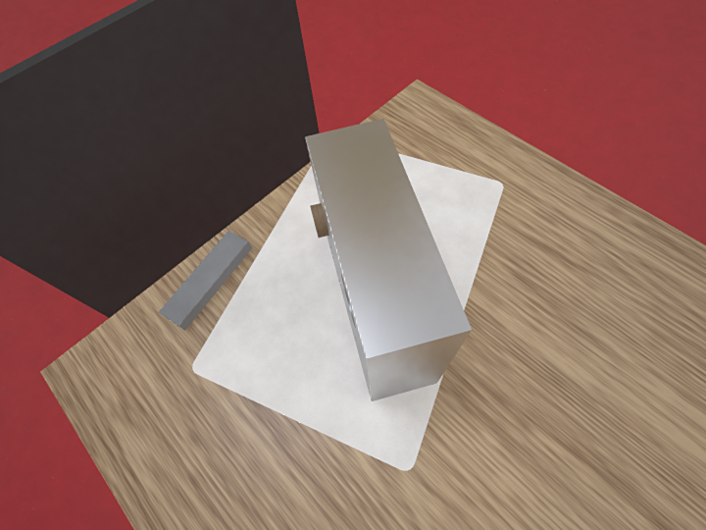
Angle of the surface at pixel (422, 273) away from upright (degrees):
90
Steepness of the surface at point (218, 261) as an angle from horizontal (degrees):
0
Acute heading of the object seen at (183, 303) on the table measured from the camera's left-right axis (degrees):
58
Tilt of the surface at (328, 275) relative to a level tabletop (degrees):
0
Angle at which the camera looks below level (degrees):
62
